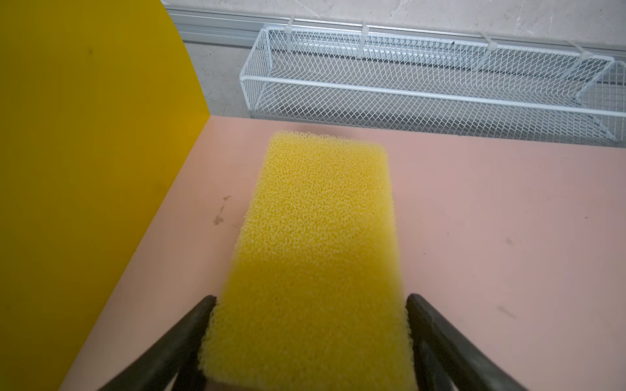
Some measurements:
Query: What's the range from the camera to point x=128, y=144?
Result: 10.5 centimetres
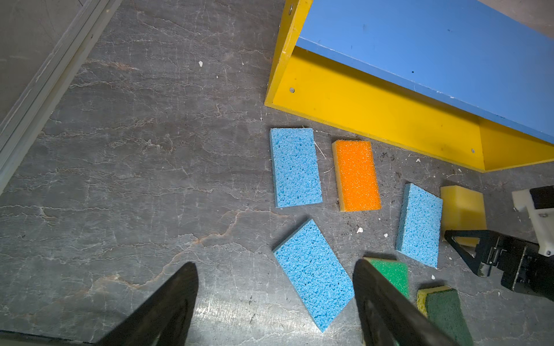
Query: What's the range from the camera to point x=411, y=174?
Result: 38.4 centimetres
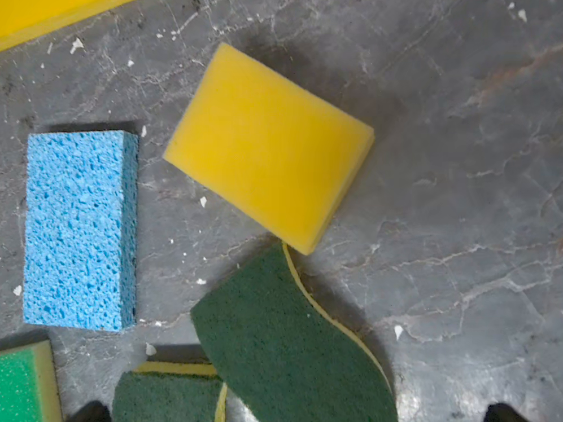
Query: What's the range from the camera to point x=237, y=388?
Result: 21.5 centimetres
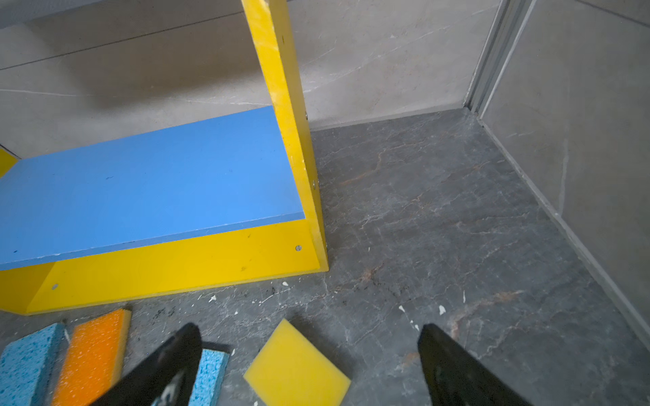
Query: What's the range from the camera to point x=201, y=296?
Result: 34.8 centimetres
